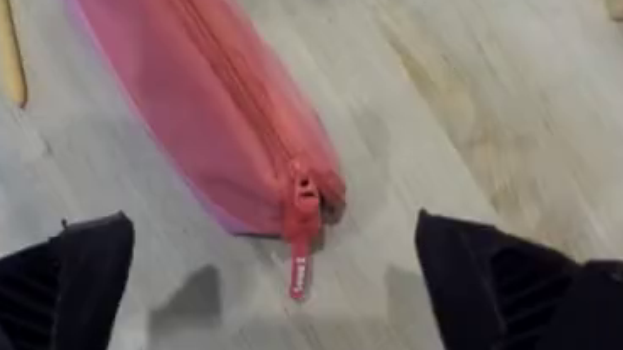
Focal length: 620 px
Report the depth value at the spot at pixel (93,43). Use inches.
14.7
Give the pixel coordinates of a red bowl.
Not in frame.
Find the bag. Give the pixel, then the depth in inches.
(197,70), 11.5 inches
